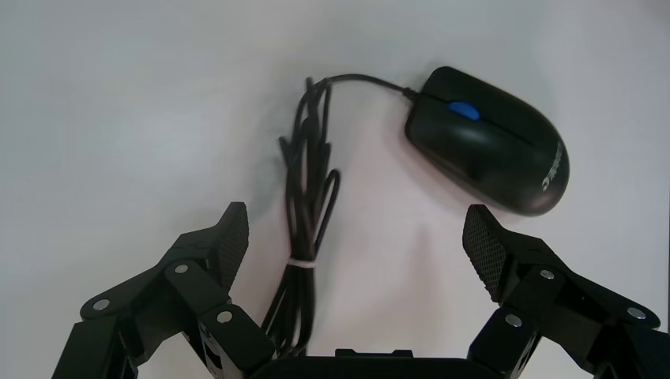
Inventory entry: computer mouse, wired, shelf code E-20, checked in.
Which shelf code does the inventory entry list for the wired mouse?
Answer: The entry lists shelf code E-20.
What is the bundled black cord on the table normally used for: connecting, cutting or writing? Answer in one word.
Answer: Connecting
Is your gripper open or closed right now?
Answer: My gripper is open, with a wide gap between its fingers.
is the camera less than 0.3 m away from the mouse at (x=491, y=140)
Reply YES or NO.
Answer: YES
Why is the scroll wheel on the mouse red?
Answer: The scroll wheel isn't red; it's blue.
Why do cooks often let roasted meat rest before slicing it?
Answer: Resting helps the meat hold on to its juices when it is cut.
